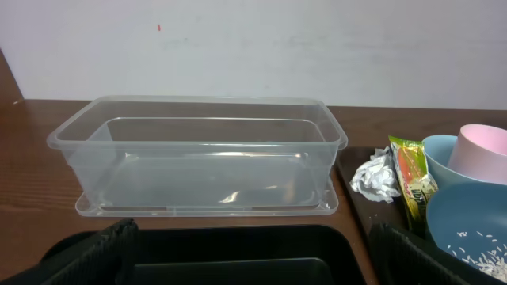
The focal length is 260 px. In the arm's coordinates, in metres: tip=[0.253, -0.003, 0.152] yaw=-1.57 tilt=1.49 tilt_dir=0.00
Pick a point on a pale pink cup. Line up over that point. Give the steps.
Pale pink cup: pixel (478, 161)
Spot straight below the gripper: below the picture
Offset right in the picture: about 0.272 m
Offset up in the picture: about 0.188 m
Picture right, in the arm's axes = (cos(yaw), sin(yaw)) = (cos(-1.57), sin(-1.57)) = (0.001, -1.000)
Picture up, in the arm's axes = (-sin(yaw), cos(yaw)) = (1.000, 0.001)
Move = offset right * picture right + offset up * picture up = 0.272 * (0.001, -1.000) + 0.188 * (1.000, 0.001) = (0.188, -0.272) m
Goal = tip + move = (0.253, -0.003) + (0.188, -0.272) = (0.441, -0.275) m
Distance to move = sqrt(0.188^2 + (-0.272)^2) = 0.331 m
Already lined up (within 0.02 m)? 0.331 >= 0.02, so no
